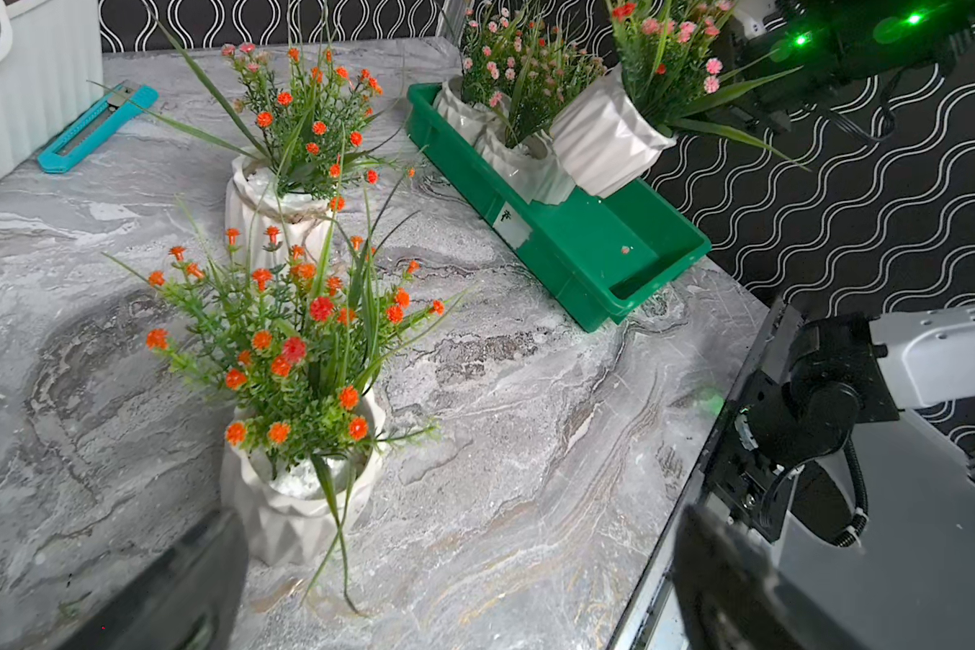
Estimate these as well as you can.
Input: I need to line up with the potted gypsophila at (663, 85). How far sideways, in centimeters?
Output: right 17 cm
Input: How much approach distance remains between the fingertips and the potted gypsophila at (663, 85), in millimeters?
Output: 360 mm
